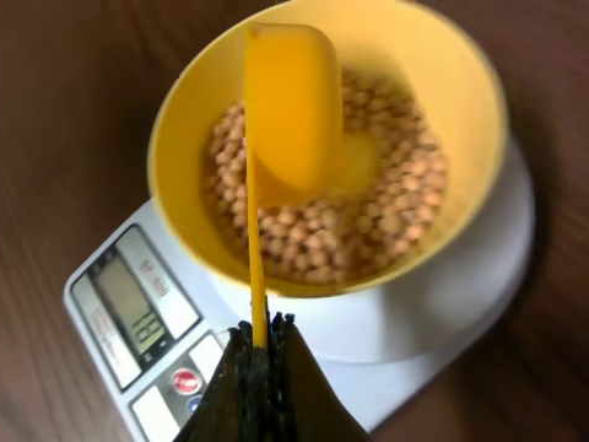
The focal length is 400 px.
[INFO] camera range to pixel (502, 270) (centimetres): 16
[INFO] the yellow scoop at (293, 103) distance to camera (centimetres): 13
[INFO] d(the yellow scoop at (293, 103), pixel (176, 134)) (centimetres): 6
